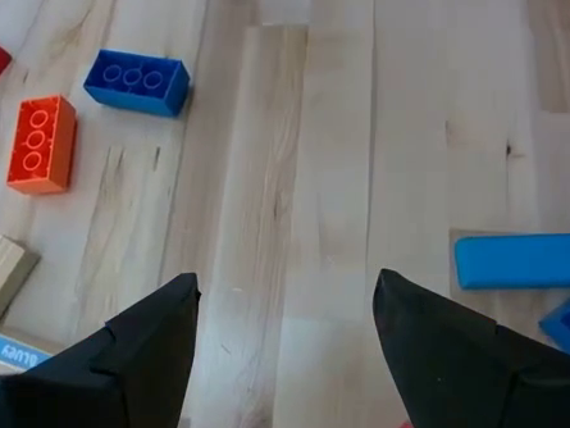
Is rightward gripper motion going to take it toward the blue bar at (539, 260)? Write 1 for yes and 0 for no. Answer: 1
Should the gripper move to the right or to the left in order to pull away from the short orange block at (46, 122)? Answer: Right
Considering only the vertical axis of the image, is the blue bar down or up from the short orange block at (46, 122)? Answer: Down
